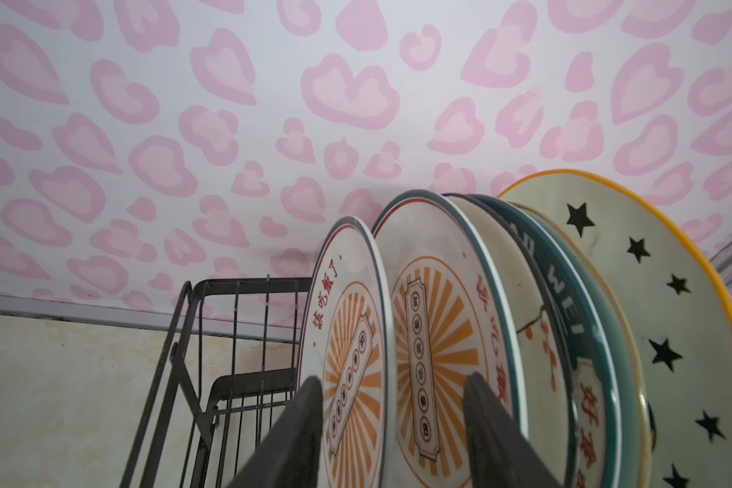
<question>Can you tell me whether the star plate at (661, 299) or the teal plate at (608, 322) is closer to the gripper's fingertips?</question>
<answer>the teal plate</answer>
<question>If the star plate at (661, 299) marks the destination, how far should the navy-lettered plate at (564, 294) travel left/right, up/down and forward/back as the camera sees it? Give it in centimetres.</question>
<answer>6.2 centimetres to the right, 0.7 centimetres down, 1.9 centimetres forward</answer>
